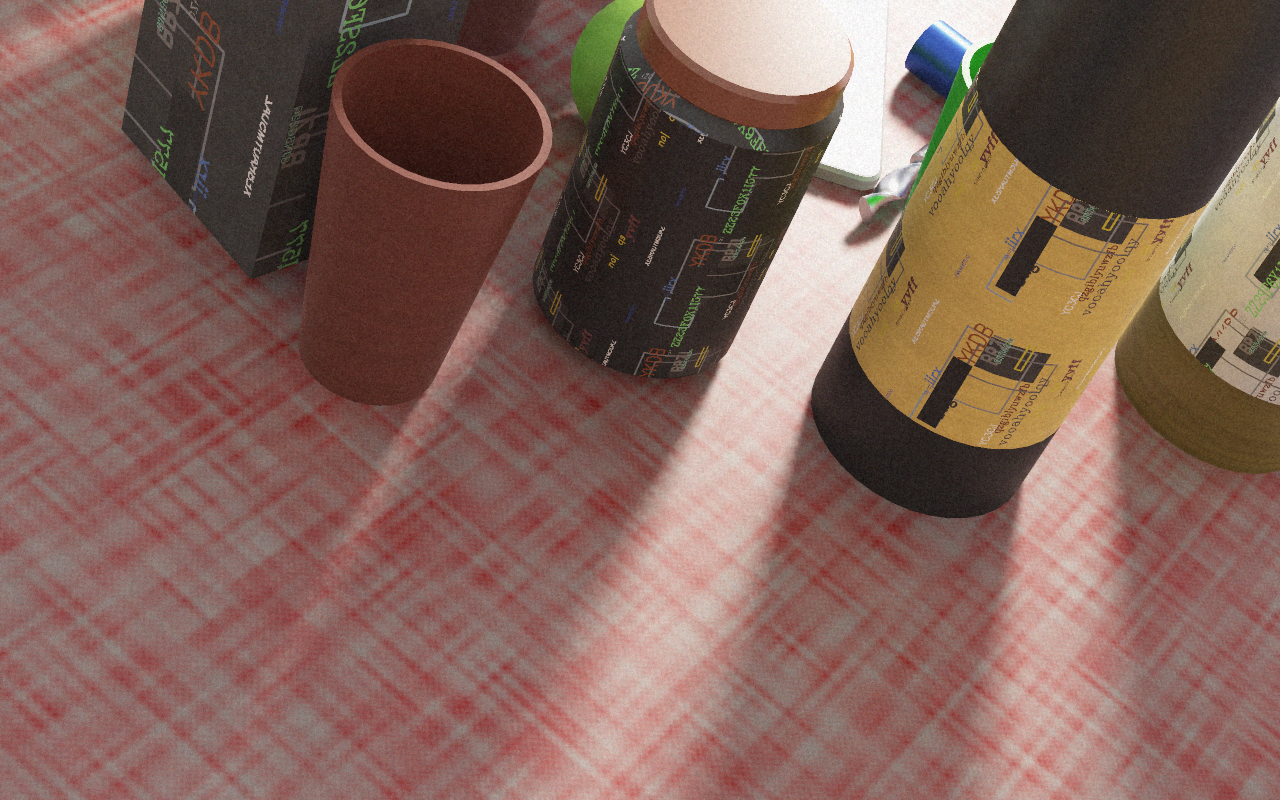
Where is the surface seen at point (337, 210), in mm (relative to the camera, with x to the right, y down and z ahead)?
(-97, -61, 693)

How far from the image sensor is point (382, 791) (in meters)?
0.650

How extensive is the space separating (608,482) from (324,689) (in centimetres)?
14.1

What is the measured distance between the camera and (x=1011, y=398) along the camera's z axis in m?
0.754

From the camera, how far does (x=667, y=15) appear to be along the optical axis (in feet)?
2.353

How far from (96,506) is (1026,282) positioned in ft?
1.017

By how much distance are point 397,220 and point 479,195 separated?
1.11 inches

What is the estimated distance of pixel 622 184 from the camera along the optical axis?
0.742 metres

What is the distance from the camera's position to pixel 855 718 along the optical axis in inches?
28.50

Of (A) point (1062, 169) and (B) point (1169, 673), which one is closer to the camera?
(A) point (1062, 169)

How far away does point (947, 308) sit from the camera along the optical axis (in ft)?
2.424

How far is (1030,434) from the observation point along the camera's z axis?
774 millimetres

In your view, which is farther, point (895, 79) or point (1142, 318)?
point (895, 79)

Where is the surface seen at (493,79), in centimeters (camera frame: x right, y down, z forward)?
(-4.8, -10.6, 71.6)

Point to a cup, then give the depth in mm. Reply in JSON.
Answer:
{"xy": [408, 226], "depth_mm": 680}

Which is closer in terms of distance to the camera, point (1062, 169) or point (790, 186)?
point (1062, 169)

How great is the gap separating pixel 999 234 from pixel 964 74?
0.402 ft

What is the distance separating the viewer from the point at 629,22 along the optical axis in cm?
74.1
